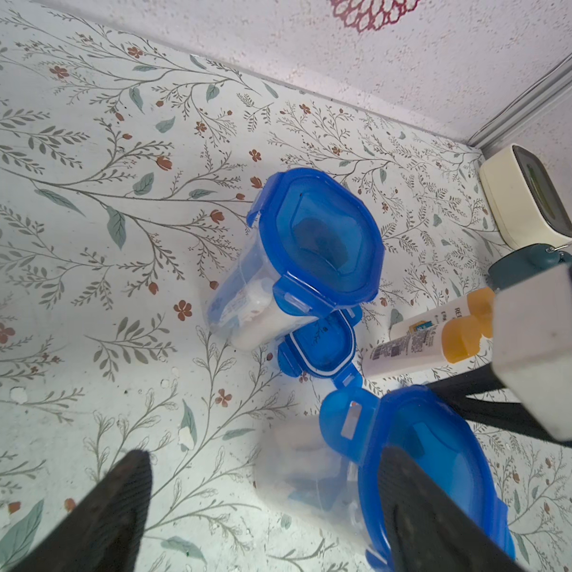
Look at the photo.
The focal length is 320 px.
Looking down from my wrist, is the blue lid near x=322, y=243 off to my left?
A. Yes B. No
B. No
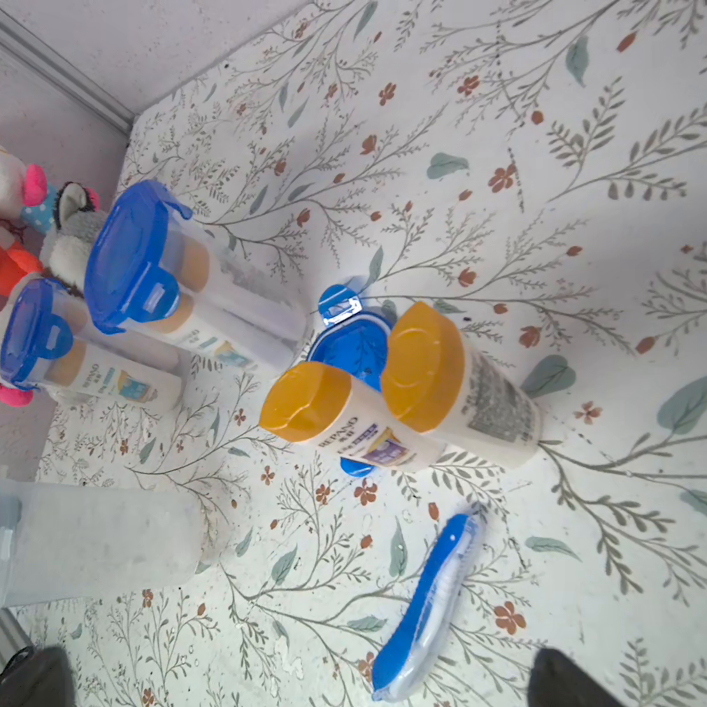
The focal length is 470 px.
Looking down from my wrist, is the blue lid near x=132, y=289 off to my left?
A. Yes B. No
A. Yes
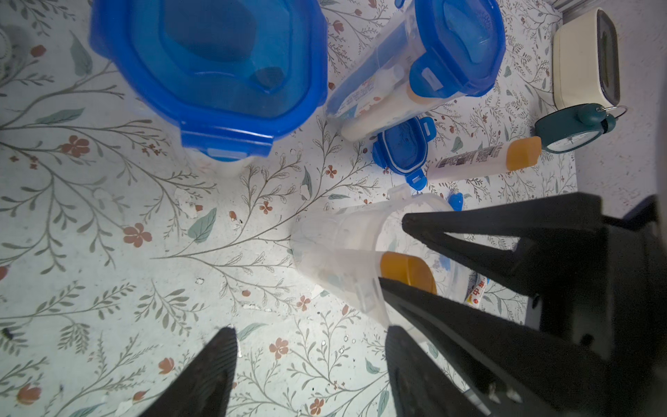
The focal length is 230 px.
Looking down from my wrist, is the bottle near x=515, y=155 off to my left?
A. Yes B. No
B. No
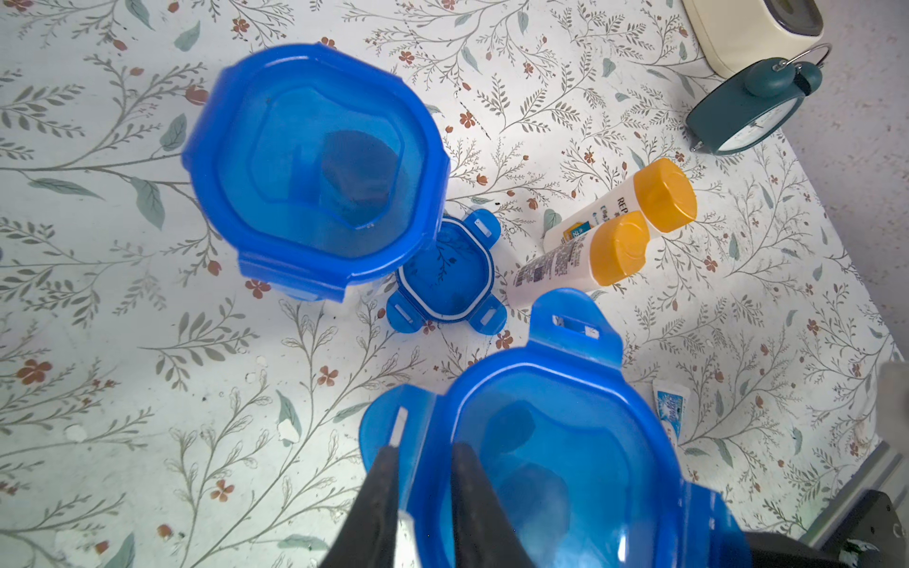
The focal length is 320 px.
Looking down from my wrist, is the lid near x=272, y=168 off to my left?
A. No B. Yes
B. Yes
